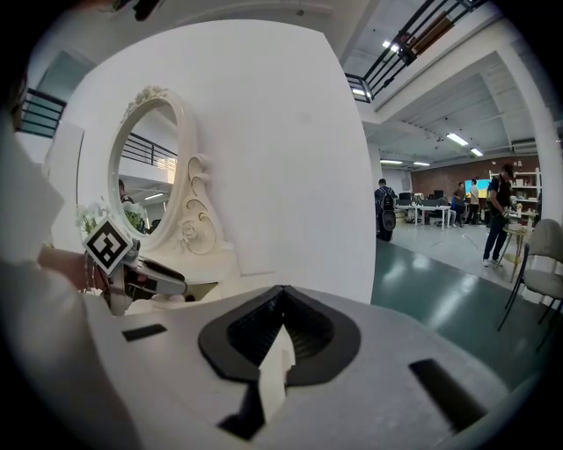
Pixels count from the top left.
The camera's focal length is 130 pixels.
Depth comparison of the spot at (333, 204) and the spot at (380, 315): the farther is the spot at (333, 204).
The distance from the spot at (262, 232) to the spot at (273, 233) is 3.5 centimetres.
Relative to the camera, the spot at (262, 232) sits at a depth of 42.9 centimetres.
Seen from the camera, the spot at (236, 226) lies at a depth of 42.2 centimetres.
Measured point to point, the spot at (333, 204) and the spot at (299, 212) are 12.4 centimetres apart.
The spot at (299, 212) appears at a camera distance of 43.2 centimetres.
